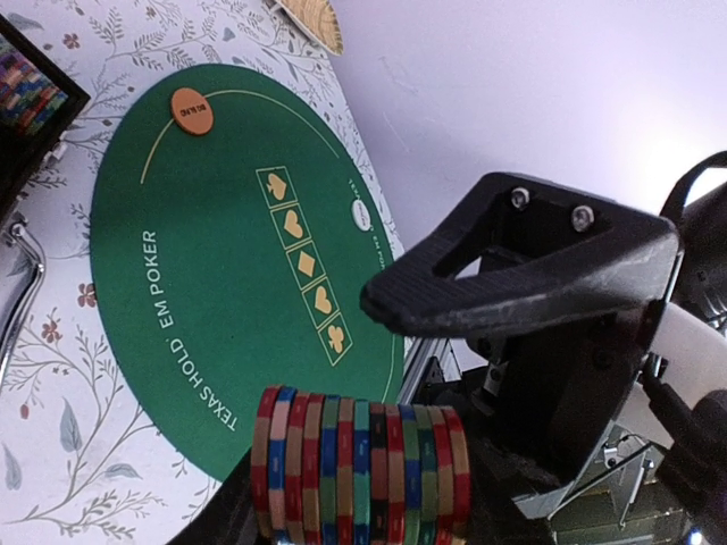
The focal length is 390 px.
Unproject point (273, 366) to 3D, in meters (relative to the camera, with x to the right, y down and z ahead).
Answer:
(-0.078, 0.088, 0.333)

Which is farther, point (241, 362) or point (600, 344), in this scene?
point (241, 362)

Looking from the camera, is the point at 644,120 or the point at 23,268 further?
the point at 644,120

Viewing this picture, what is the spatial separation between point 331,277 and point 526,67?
0.487m

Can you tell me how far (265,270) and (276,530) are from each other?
30.7 centimetres

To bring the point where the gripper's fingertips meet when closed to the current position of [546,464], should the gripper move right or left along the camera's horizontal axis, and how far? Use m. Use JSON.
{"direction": "right", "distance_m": 0.066}

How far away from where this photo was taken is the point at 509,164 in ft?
2.072

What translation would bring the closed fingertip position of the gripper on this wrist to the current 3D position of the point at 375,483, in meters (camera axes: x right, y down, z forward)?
(0.003, -0.008, -0.024)

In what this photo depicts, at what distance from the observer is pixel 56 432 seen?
15.9 centimetres

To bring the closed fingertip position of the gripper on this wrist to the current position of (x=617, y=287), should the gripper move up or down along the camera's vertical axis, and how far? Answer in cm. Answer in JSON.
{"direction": "up", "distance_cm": 4.7}

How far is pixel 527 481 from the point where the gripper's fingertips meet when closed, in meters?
0.058

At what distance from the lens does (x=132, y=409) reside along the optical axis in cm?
20.8

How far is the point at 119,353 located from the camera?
8.29 inches

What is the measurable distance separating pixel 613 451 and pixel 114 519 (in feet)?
3.284

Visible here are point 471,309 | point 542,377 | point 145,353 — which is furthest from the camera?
point 145,353

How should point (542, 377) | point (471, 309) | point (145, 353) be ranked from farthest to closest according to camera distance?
point (145, 353)
point (542, 377)
point (471, 309)

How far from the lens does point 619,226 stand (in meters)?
0.090

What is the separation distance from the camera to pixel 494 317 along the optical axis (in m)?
0.075

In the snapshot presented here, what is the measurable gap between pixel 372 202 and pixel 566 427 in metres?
0.532

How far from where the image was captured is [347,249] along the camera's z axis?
0.506 meters

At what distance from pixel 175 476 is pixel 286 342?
0.168 metres

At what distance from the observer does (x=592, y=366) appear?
107 millimetres

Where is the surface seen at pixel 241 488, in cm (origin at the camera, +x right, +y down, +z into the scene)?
(-2.4, 4.5, 6.8)

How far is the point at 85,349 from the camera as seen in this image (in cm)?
19.2

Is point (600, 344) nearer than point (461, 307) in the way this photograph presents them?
No

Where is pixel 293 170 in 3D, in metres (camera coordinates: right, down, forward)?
(-0.078, -0.113, 0.441)

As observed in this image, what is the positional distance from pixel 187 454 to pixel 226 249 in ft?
0.562
